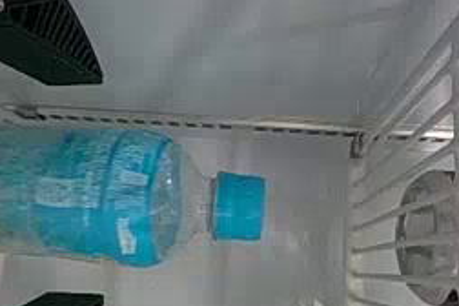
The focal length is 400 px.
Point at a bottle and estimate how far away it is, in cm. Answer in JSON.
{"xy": [95, 193], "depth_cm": 15.5}
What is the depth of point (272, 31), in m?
0.192
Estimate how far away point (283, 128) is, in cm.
31.5
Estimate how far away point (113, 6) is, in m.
0.181
